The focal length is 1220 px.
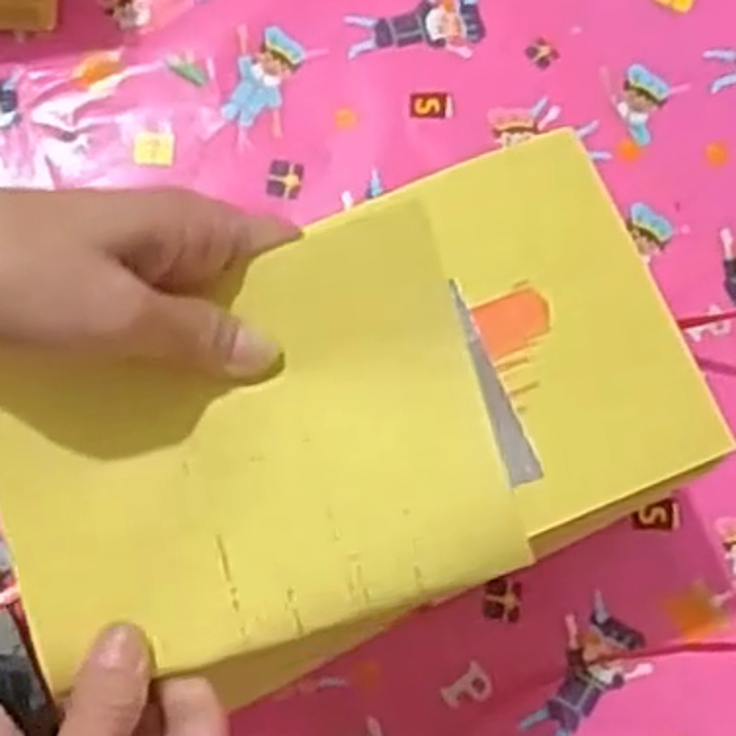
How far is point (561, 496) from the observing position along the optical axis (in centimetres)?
49.0

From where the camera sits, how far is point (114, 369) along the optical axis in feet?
1.226

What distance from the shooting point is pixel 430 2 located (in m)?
0.687

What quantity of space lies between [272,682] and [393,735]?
0.210 ft

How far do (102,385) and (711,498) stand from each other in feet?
1.179

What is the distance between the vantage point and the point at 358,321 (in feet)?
1.291

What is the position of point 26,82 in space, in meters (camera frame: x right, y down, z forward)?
(-0.185, -0.154, 0.665)

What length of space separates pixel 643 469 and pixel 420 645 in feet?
0.542

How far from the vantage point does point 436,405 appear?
15.23 inches

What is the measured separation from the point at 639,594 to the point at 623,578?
0.011m

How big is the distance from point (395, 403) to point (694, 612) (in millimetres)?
289

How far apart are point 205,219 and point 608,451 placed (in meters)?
0.208

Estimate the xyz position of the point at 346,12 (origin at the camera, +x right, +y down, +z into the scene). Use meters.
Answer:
(-0.012, -0.194, 0.684)

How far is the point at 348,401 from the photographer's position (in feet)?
1.279

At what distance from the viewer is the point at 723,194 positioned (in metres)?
0.665

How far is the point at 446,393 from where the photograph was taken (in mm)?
388

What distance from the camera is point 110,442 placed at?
0.383m

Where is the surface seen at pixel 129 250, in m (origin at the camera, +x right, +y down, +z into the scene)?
(-0.070, -0.034, 0.358)
